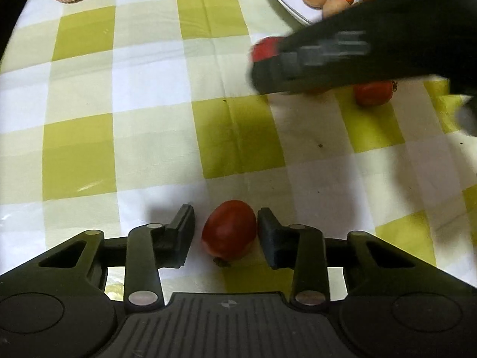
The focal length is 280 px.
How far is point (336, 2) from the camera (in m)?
0.209
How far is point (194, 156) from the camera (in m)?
0.182
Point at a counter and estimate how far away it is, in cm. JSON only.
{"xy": [85, 120], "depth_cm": 18.0}
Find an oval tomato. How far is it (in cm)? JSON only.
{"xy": [229, 232], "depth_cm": 14.0}
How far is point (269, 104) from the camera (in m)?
0.201
